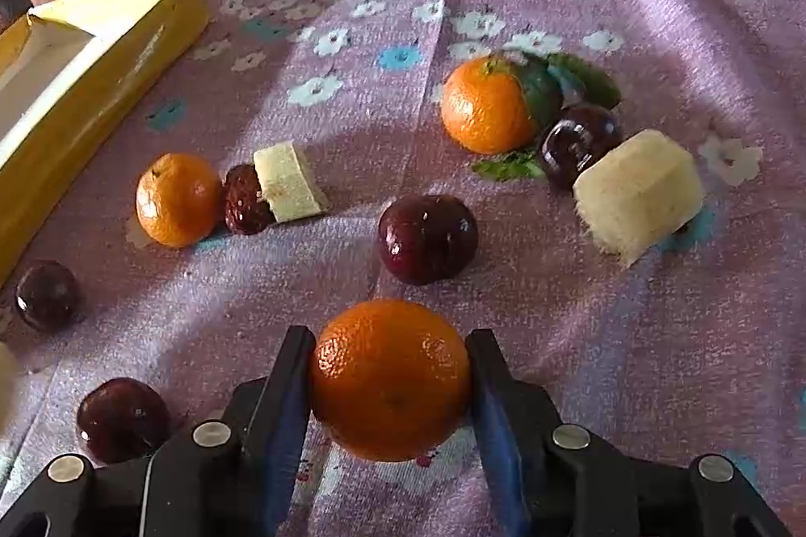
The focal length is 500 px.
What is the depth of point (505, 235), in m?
0.15
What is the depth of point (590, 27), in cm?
21.9
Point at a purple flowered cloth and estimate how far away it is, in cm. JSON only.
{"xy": [318, 32], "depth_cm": 26.2}
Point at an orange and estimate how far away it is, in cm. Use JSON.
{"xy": [390, 363], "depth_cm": 9.8}
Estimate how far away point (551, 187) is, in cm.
16.2
